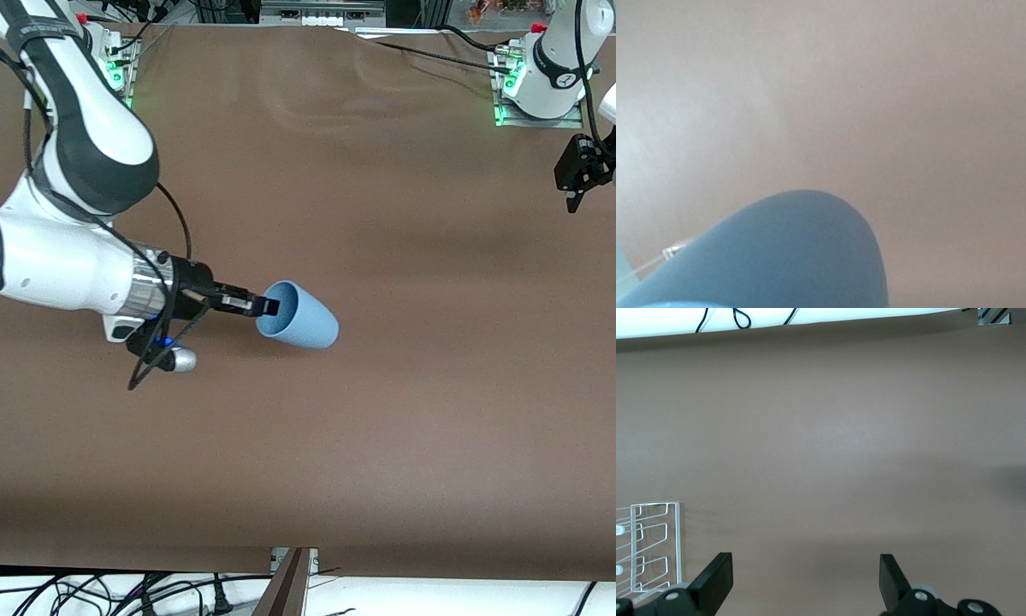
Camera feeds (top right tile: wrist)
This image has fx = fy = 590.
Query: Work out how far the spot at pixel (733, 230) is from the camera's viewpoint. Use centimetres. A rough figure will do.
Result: roughly 17 cm
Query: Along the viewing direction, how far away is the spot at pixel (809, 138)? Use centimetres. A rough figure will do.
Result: roughly 68 cm
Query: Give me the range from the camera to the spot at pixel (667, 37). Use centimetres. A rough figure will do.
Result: roughly 83 cm
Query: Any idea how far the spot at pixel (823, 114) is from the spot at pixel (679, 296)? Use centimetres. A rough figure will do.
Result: roughly 52 cm
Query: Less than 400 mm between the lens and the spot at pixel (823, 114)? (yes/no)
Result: no
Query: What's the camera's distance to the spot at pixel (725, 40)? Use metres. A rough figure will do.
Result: roughly 0.73 m
